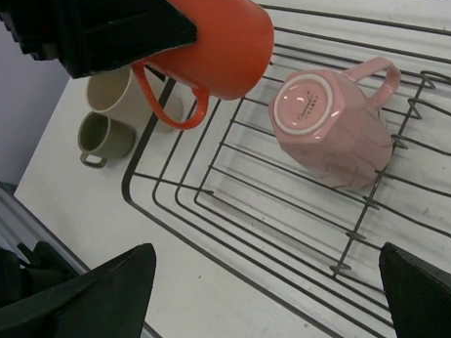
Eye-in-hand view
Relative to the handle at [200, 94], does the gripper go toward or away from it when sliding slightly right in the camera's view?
away from
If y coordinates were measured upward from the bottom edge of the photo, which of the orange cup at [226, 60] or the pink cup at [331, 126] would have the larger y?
the orange cup
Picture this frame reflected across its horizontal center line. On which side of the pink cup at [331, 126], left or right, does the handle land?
left
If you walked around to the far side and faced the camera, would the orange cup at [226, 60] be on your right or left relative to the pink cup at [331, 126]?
right
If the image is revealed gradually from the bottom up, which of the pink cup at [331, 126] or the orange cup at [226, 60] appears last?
the orange cup
